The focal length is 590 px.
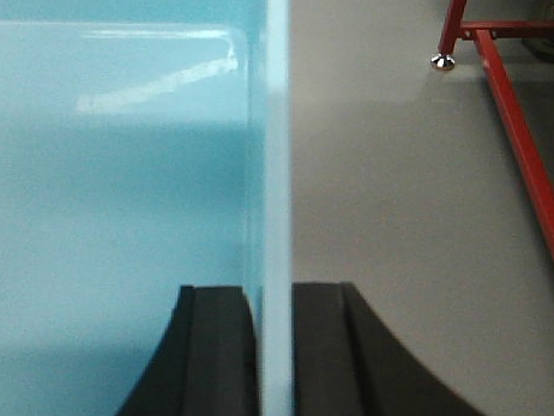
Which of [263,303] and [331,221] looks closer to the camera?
[263,303]

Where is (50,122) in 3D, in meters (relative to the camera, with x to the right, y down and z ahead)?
(-0.087, -0.033, 0.225)

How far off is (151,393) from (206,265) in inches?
5.03

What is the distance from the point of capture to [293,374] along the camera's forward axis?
0.09 meters

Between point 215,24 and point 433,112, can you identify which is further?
point 433,112

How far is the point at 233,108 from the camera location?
0.786 ft

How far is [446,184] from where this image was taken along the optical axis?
1.56 m

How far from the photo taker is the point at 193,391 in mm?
85

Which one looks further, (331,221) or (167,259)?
(331,221)

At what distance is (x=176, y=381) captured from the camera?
0.282ft

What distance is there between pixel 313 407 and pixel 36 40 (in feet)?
0.67

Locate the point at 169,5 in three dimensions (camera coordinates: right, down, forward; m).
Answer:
(-0.044, -0.084, 0.239)

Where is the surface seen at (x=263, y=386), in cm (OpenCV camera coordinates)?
(-0.2, 2.6, 8.8)

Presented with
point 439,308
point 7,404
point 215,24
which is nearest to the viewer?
point 7,404

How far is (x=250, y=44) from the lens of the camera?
0.25 meters

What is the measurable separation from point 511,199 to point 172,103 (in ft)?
4.69

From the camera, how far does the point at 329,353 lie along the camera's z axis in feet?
0.31

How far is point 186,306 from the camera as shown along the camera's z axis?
0.341 ft

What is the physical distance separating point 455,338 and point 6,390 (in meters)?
1.22

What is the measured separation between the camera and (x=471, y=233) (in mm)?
1460

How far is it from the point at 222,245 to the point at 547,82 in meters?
1.83

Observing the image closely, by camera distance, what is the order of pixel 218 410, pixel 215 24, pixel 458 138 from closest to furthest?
1. pixel 218 410
2. pixel 215 24
3. pixel 458 138

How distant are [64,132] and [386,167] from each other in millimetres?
1423
